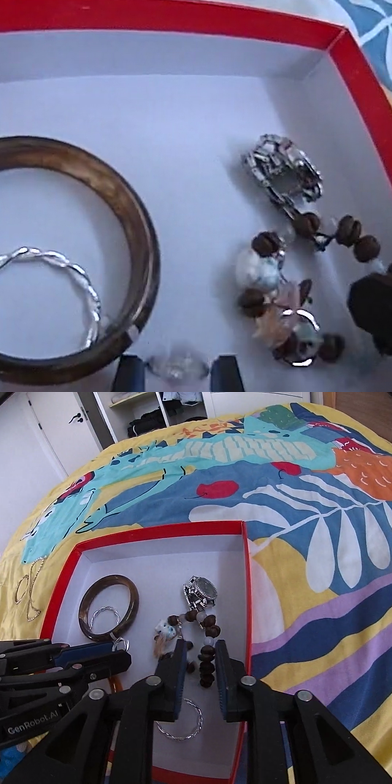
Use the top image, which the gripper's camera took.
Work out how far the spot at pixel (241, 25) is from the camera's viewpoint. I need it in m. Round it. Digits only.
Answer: 0.17
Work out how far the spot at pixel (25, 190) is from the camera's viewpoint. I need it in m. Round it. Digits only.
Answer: 0.13
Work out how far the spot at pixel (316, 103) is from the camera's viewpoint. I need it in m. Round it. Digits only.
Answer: 0.20
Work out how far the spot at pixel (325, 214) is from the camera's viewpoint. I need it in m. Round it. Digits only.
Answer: 0.18
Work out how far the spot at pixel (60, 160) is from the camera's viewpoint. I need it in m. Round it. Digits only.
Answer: 0.14
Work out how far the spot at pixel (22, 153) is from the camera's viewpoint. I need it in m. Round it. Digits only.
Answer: 0.13
